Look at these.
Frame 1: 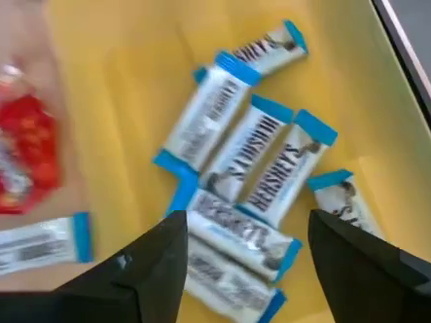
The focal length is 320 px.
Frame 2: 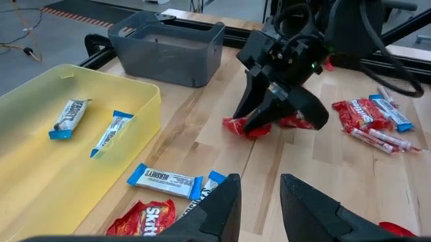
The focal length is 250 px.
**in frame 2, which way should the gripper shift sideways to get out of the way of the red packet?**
right

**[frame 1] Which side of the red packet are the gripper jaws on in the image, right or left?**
right

